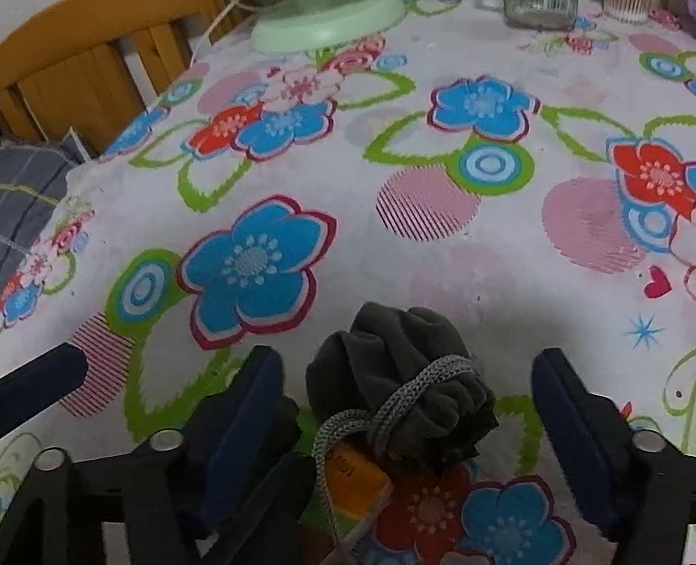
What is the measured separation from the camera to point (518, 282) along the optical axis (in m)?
0.177

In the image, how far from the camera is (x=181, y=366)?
18.9cm

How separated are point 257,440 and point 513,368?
101mm

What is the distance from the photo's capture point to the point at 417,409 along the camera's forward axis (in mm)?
118

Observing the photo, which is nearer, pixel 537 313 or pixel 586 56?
pixel 537 313

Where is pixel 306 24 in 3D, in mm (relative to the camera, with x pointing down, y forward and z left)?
(-250, 367, 48)

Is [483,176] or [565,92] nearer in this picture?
[483,176]

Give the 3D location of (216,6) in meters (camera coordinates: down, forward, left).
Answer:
(-0.374, 0.490, 0.198)

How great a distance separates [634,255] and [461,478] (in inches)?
5.07

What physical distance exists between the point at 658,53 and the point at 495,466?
385mm

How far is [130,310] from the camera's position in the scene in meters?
0.216

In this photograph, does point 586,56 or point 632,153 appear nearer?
point 632,153

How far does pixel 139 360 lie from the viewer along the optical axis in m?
0.195

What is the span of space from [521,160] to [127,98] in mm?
752

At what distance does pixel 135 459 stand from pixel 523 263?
169 mm

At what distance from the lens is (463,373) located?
123 mm

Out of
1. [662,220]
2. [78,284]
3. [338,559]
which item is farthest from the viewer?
[78,284]

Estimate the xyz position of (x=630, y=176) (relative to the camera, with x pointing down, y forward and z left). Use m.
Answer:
(-0.058, 0.198, -0.157)

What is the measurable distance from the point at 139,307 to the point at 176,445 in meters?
0.157

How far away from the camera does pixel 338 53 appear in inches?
13.95

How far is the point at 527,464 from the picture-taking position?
132mm

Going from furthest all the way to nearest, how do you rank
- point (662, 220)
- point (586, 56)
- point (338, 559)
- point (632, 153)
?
point (586, 56) > point (632, 153) > point (662, 220) > point (338, 559)

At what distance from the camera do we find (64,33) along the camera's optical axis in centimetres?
57.2
